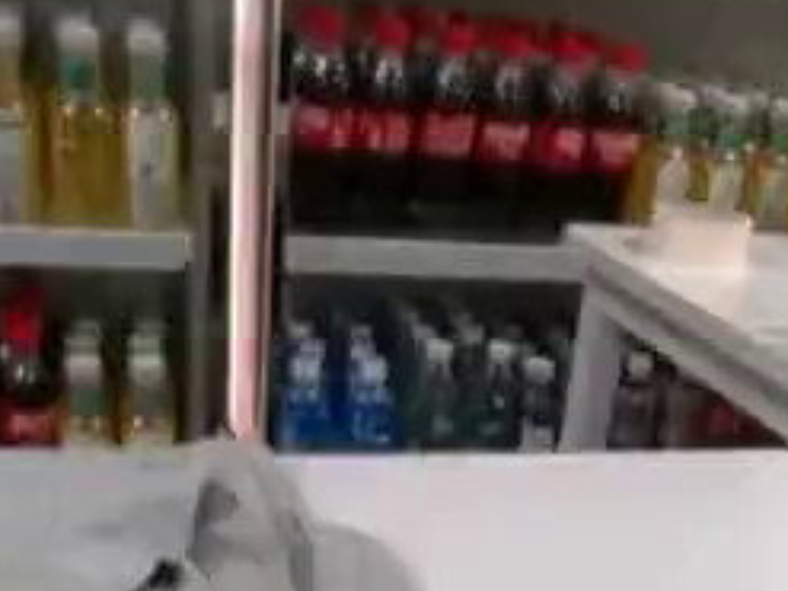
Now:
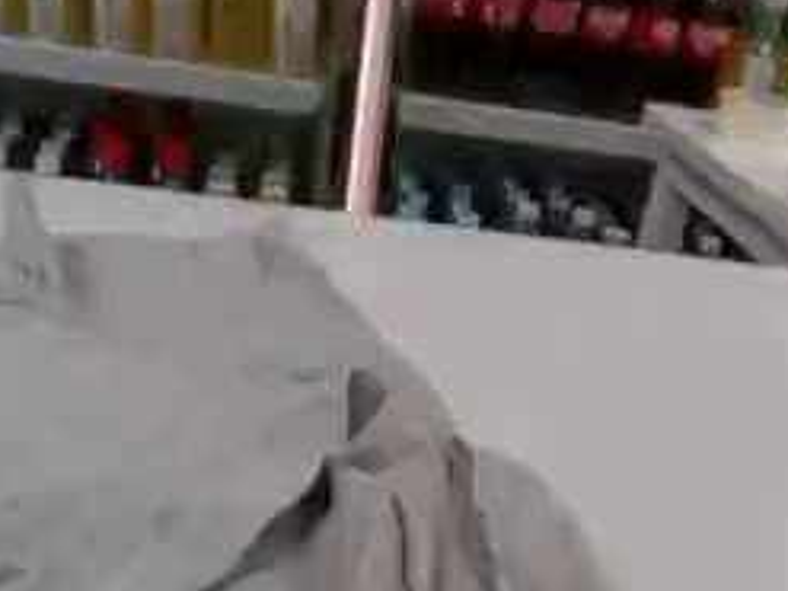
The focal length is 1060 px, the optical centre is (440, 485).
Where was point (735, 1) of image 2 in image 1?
[638, 104]
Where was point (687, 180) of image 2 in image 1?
[631, 313]
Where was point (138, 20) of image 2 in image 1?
out of view
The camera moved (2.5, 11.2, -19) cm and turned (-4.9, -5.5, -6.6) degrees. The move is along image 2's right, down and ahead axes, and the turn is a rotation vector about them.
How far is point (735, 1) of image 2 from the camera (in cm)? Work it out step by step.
Match in image 1: (638, 104)
Lens distortion: small
Corrected for the turn = (638, 104) rotated by (4.9, 5.5, 6.6) degrees = (805, 20)
Disparity in x = 805 − 735 = 70 px
Pixels from centre = 805 − 440 = 365 px
Depth = (focal length × move right − pixels from centre × move ahead) / disparity = (1060 × 2.5 − 365 × (-19)) / 70 = (2650 − (-6935)) / 70 = 9585 / 70 = 136.9 cm
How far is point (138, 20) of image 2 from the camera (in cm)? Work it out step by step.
Match in image 1: out of view, so can't triangulate
Depth by eye ≈ 127.7 cm
